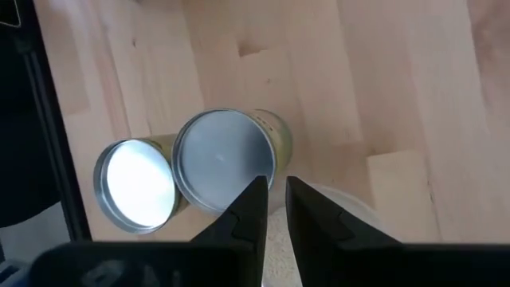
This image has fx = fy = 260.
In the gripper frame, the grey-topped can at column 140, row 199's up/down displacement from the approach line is 4.5 cm down.
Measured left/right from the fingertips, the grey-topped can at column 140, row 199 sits 9.1 cm left.
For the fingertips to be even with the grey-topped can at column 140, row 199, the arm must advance 5.8 cm.
